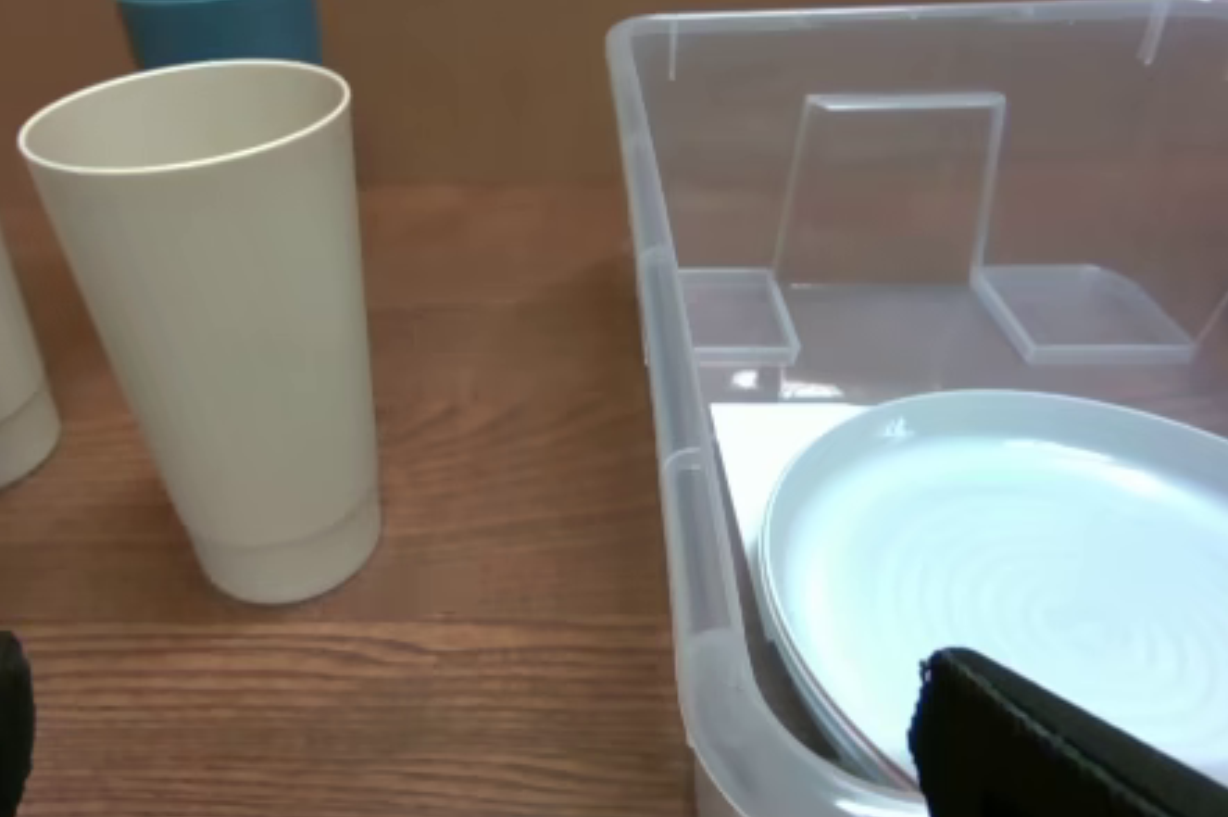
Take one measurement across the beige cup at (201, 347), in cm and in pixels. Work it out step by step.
Real size ≈ 17.4 cm
Edges: (180, 67), (220, 588)
Size in the image = √((220 − 180)² + (588 − 67)²) = 523 px
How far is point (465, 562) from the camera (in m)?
0.326
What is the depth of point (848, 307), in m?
0.449
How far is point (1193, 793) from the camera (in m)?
0.064
